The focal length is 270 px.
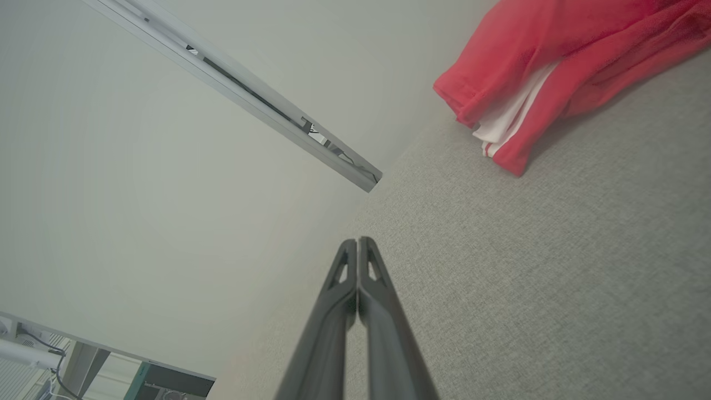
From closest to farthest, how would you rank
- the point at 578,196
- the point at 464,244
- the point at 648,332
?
1. the point at 648,332
2. the point at 578,196
3. the point at 464,244

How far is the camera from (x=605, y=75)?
0.190 m

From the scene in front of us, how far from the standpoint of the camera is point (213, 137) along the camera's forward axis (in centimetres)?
65.3

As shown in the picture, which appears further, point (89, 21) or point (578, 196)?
point (89, 21)

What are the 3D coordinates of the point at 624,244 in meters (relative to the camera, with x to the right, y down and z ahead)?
(0.135, 0.012, 0.134)

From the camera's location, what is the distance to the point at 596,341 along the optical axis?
125 millimetres

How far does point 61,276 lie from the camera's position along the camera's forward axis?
739 mm

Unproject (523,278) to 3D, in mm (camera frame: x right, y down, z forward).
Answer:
(101, 34, 165)

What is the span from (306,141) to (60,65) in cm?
53.3

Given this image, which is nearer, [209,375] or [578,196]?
[578,196]

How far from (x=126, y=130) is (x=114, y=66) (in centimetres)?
13.3

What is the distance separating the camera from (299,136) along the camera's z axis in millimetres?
687

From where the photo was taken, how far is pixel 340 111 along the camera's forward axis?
0.674m

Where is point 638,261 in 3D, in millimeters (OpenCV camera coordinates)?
(135, 19, 126)

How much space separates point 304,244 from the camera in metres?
0.820

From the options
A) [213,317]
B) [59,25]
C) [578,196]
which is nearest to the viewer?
[578,196]

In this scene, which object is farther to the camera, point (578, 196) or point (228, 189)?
point (228, 189)

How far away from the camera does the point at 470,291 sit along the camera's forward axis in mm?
188

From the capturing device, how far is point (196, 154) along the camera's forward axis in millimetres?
664

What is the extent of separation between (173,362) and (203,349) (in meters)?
0.118

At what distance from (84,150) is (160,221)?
0.227 metres

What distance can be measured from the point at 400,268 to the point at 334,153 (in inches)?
20.57

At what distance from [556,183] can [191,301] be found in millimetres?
967
